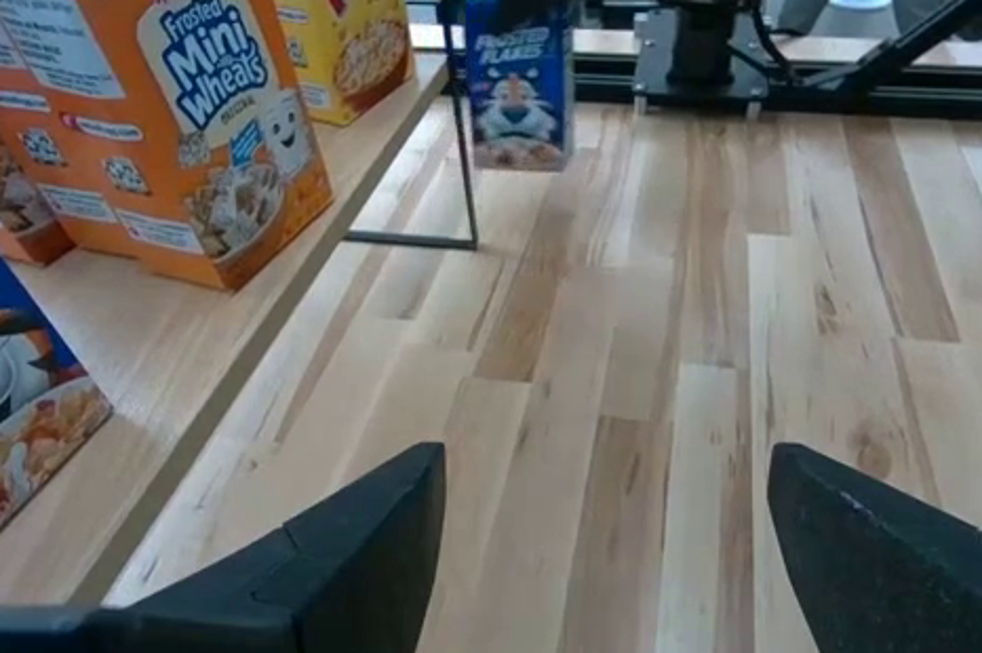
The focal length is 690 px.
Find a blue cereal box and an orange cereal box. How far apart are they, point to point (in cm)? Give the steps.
Blue cereal box: at (519, 60), depth ≈ 47.0 cm
Orange cereal box: at (28, 110), depth ≈ 23.3 cm
Gap in the image plane ≈ 19.8 cm
Depth gap = 47.0 − 23.3 = 23.7 cm
Straight-line distance = √(gap in the image plane² + depth gap²) = √(19.8² + 23.7²) = 30.9 cm
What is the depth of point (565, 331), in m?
0.454
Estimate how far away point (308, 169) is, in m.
0.285
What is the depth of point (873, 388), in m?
0.410
